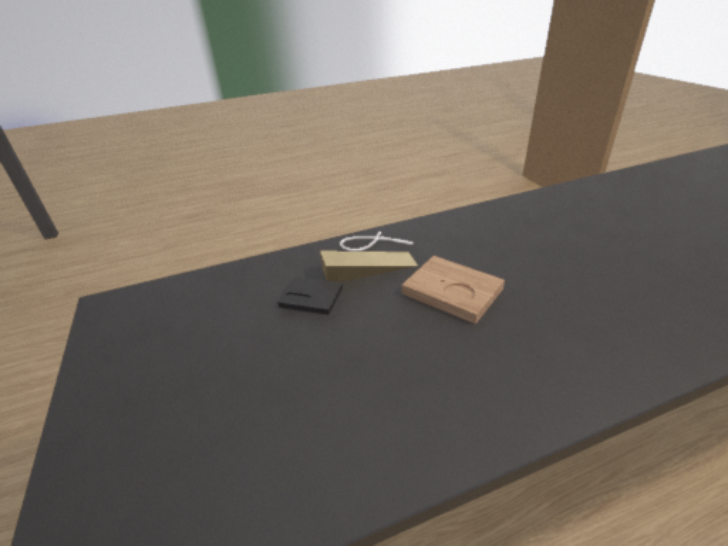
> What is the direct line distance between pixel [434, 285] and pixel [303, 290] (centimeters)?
22.6 cm
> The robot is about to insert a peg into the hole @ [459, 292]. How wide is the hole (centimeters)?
5.2 cm
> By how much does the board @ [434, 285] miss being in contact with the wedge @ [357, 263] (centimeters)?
2.1 cm
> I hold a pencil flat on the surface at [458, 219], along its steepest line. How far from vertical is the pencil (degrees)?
90°
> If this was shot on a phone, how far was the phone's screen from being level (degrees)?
54°
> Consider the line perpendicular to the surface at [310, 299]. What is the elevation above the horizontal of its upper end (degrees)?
86°
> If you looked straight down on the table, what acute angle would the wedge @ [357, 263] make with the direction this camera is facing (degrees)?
76°
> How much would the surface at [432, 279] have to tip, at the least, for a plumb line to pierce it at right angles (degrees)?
0°
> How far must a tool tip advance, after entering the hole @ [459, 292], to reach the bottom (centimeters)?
0.6 cm
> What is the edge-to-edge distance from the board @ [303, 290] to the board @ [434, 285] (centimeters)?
10.7 cm
